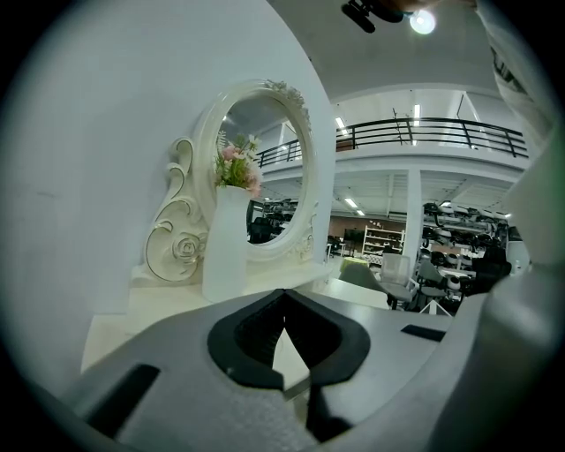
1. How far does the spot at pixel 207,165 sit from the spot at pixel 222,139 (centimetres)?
8.6
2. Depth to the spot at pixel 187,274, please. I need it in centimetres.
25.2
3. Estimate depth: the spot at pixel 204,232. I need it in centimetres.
27.0
